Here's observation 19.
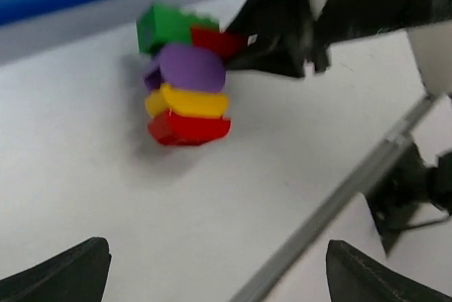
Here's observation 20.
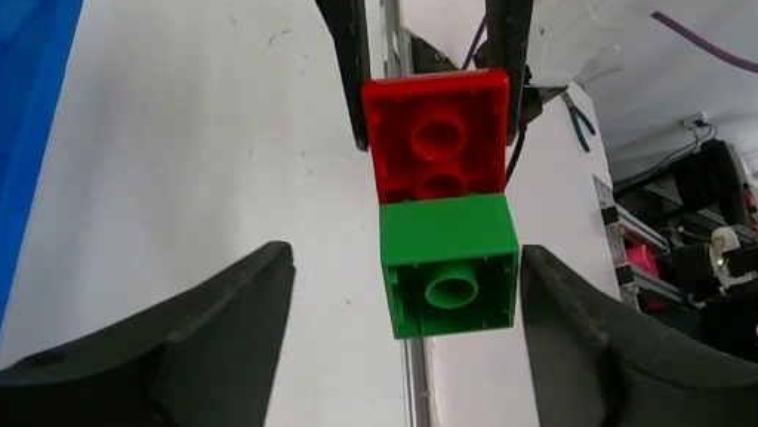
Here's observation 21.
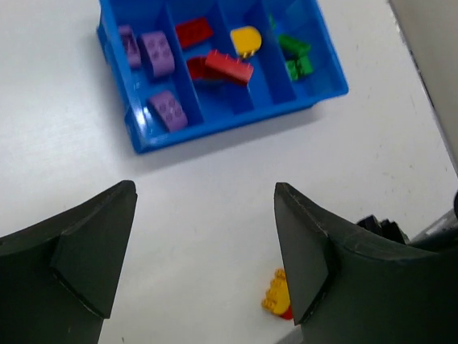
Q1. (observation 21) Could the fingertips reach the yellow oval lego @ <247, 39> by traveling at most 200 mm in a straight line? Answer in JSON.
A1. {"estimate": false}

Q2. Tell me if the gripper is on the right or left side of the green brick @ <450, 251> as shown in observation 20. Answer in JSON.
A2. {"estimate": "left"}

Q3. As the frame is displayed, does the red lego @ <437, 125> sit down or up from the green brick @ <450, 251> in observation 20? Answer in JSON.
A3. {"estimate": "up"}

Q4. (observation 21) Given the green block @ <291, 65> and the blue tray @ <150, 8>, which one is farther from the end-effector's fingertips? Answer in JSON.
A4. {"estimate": "green block"}

